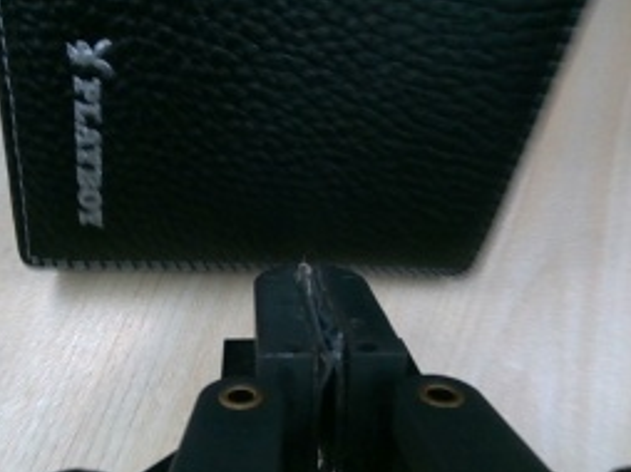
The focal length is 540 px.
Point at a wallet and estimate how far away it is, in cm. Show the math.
Location: (262, 118)
Endpoints: (3, 122), (532, 122)
Apparent size = 532 - 3 = 529 px
True size ~ 10.2 cm
Distance = focal length * true size / apparent size = 540 * 10.2 / 529 = 10.4 cm
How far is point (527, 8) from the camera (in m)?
0.096
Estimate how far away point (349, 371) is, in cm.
6.9
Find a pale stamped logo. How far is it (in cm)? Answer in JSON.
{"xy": [93, 70], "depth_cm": 9.4}
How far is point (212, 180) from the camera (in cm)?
10.7
